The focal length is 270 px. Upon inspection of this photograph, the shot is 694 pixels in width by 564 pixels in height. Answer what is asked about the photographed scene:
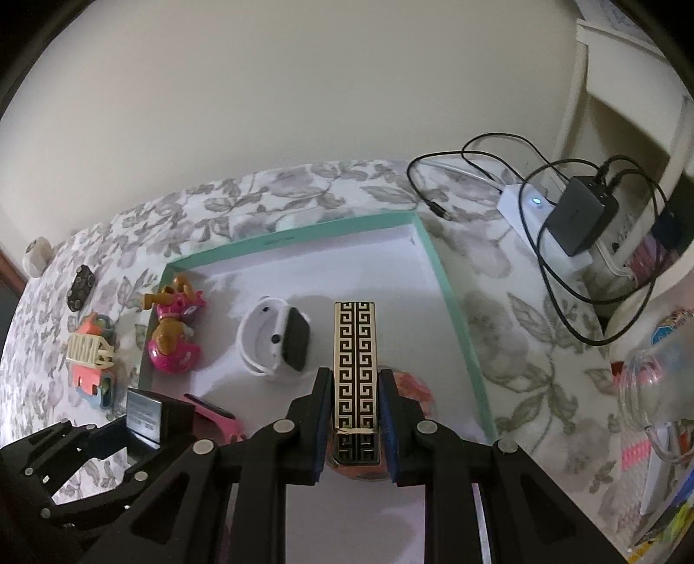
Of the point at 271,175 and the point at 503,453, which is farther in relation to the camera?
the point at 271,175

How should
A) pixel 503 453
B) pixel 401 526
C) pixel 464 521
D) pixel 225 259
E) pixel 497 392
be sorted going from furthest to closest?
pixel 225 259
pixel 497 392
pixel 401 526
pixel 503 453
pixel 464 521

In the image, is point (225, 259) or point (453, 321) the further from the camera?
point (225, 259)

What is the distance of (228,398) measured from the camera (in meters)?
0.17

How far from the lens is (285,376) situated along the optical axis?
6.22 inches

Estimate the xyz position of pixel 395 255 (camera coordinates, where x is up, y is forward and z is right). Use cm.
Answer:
(4.2, 22.1, 3.7)

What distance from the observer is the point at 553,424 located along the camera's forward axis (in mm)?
139

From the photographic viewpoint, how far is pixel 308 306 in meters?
0.20

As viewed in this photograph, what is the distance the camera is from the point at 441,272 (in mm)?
178

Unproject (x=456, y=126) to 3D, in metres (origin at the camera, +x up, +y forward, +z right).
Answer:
(0.253, 0.294, 0.148)

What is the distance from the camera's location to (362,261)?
0.22m

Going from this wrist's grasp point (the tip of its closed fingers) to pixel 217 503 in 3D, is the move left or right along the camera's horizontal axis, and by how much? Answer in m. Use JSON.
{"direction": "left", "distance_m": 0.038}

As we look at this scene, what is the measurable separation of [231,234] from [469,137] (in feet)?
1.14

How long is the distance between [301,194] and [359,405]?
0.26m

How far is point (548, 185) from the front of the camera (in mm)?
312

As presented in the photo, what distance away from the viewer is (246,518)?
0.134ft

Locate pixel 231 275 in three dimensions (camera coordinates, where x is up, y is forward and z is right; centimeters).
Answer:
(2.8, 22.5, -11.0)

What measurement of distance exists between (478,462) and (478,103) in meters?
0.40

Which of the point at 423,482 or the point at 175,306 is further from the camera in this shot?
the point at 175,306

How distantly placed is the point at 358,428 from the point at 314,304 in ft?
0.39

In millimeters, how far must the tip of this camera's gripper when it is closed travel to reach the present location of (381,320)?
70

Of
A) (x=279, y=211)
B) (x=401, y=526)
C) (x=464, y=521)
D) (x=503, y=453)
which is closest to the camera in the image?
(x=464, y=521)

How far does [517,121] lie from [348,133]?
25.5 cm

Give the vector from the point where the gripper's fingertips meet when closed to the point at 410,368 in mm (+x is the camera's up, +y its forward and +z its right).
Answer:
(-5, 42, 38)

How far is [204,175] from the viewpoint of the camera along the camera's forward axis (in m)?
0.34

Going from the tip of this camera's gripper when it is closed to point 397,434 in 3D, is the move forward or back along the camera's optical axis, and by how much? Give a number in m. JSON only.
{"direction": "back", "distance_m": 0.054}

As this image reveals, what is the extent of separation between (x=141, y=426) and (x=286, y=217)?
0.716 ft
